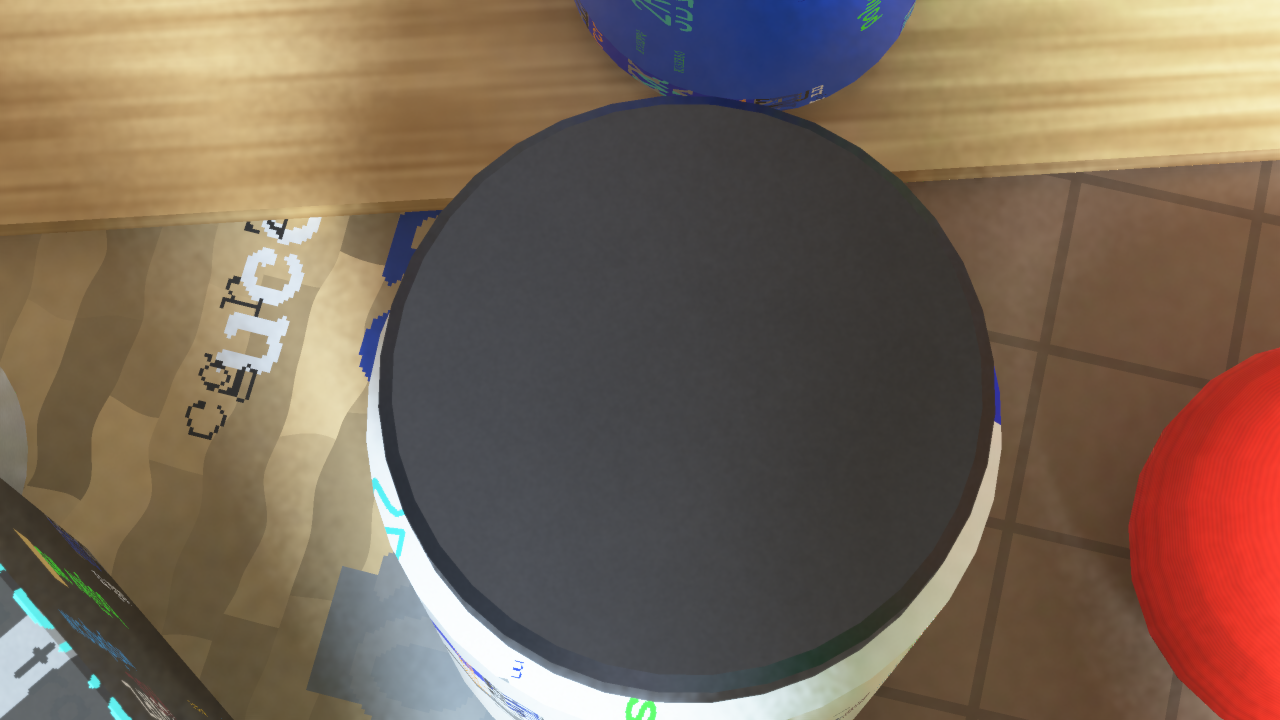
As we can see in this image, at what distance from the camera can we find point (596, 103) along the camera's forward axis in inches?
17.18

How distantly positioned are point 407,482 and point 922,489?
6.7 cm

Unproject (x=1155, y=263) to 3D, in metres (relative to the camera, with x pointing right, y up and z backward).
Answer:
(0.097, 0.018, -0.438)

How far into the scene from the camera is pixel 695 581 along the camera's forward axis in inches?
11.80

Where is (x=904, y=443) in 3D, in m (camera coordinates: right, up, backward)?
(0.034, -0.011, -0.305)

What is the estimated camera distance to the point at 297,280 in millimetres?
434

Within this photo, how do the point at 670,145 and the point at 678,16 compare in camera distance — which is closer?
the point at 670,145

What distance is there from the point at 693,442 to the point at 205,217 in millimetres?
160

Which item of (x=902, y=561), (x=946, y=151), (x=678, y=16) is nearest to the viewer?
(x=902, y=561)

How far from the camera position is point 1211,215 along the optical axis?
0.440 meters

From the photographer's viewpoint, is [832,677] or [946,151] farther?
[946,151]

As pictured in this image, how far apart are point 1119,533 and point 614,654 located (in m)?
0.156

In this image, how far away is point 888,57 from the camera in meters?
0.439

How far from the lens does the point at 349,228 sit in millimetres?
437

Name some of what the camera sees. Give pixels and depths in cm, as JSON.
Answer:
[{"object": "jar", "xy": [683, 419], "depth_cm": 30.5}]

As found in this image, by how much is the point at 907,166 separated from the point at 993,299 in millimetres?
30

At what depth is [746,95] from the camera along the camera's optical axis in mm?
420

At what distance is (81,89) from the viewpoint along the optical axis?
0.437 m
